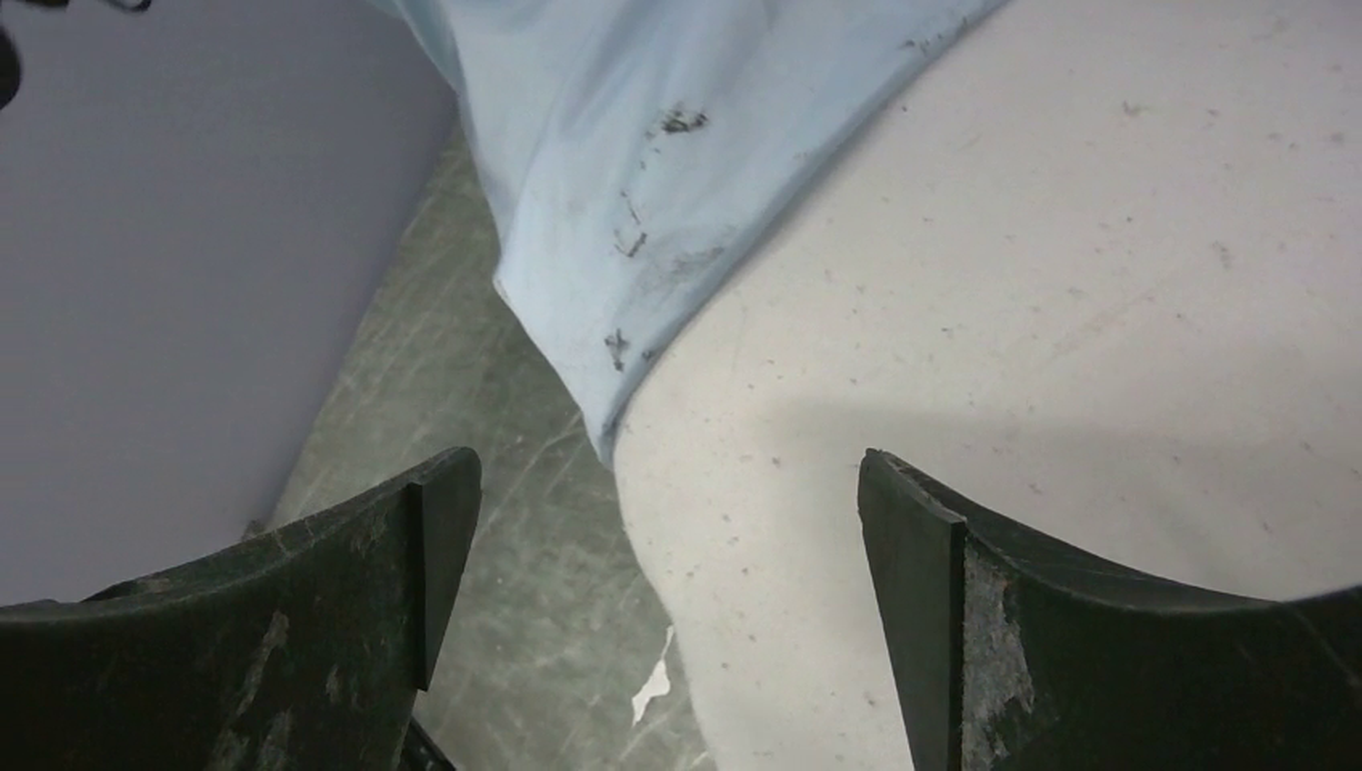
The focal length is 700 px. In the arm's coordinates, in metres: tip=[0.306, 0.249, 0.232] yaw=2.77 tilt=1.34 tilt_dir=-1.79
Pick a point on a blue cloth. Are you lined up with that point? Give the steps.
Blue cloth: pixel (659, 111)
Going straight down, the gripper lands at: (796, 523)
Gap right in the image ≈ -0.020 m
Gap up in the image ≈ 0.132 m
Image right, in the arm's axes = (cos(yaw), sin(yaw)) = (cos(2.77), sin(2.77)) = (-0.932, 0.363)
Image up, in the arm's axes = (-sin(yaw), cos(yaw)) = (-0.363, -0.932)
Move = gap right · image right + gap up · image up = -0.020 · (-0.932, 0.363) + 0.132 · (-0.363, -0.932) = (-0.029, -0.130) m
Target = tip + move = (0.306, 0.249) + (-0.029, -0.130) = (0.277, 0.119) m
Distance to move = √((-0.029)² + (-0.130)²) = 0.133 m
Lined up (within 0.02 m)? 0.133 ≥ 0.02, so no
